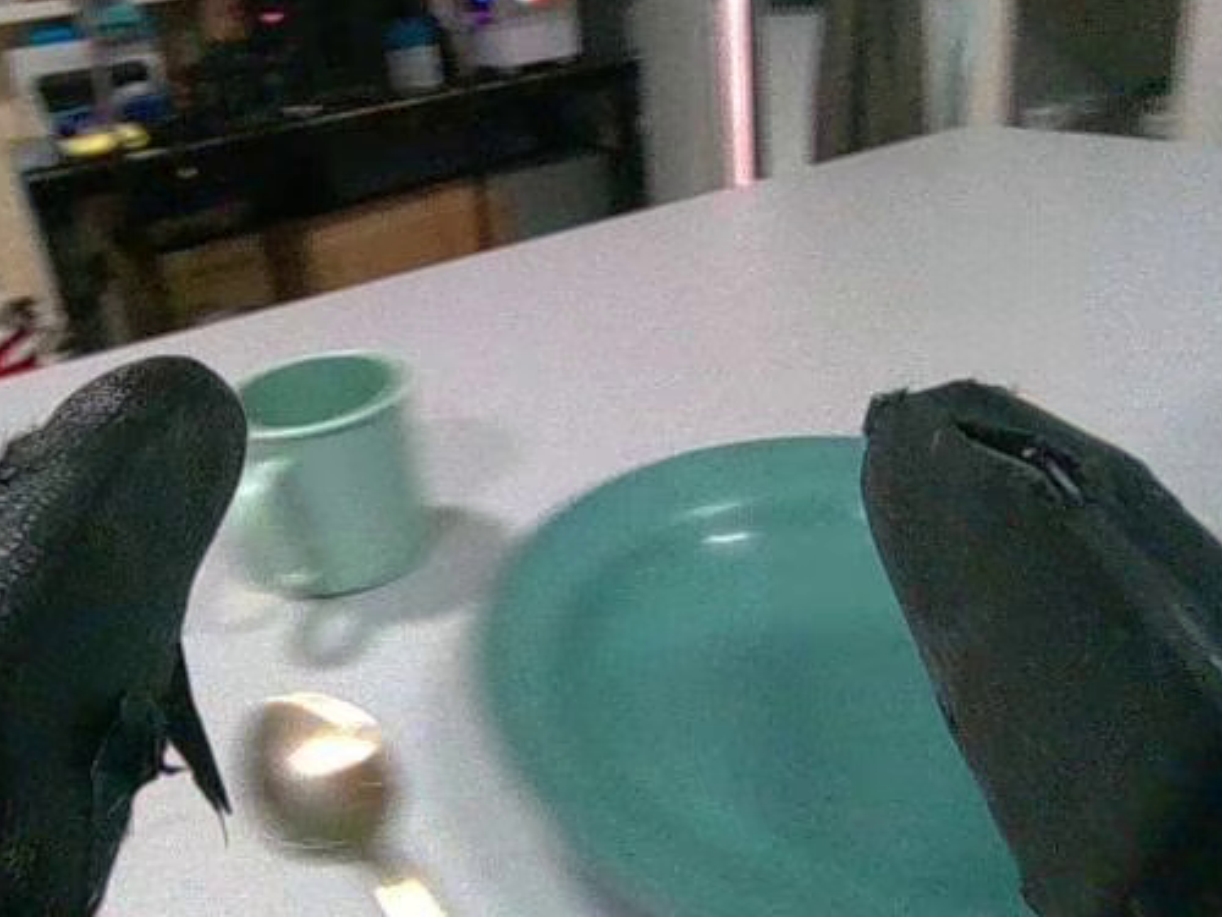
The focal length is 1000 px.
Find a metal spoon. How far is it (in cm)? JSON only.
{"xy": [321, 771], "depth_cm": 27.6}
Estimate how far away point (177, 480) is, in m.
0.081
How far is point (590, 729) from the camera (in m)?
0.281
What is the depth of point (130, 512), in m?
0.074
